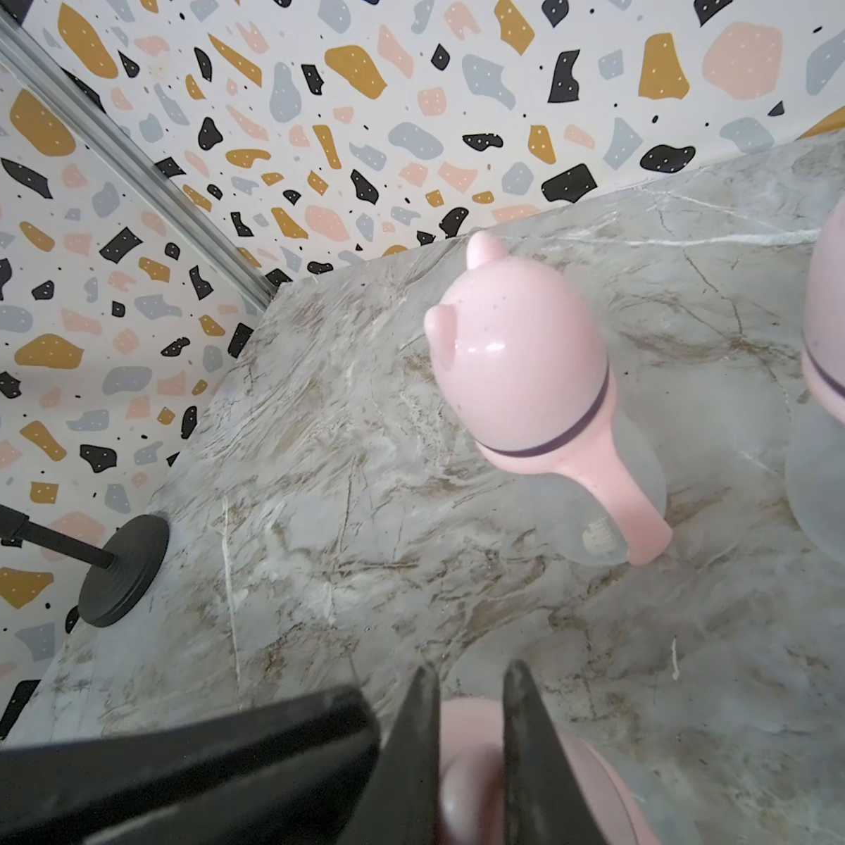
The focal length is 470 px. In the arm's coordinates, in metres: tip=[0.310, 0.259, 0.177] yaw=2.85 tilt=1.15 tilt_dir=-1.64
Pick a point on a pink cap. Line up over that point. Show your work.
Pink cap: pixel (470, 776)
Going straight down, the gripper lands at: (650, 751)
Error right in the picture ≈ 0.004 m
Error up in the picture ≈ -0.013 m
Picture right, in the arm's axes = (cos(yaw), sin(yaw)) = (cos(2.85), sin(2.85)) = (-0.958, 0.287)
Picture up, in the arm's axes = (-sin(yaw), cos(yaw)) = (-0.287, -0.958)
Move = error right × picture right + error up × picture up = 0.004 × (-0.958, 0.287) + (-0.013) × (-0.287, -0.958) = (0.000, 0.014) m
New position = tip + move = (0.310, 0.259) + (0.000, 0.014) = (0.310, 0.273) m
Distance to move = √(0.000² + 0.014²) = 0.014 m
Already lined up (within 0.02 m)? 0.014 < 0.02, so yes
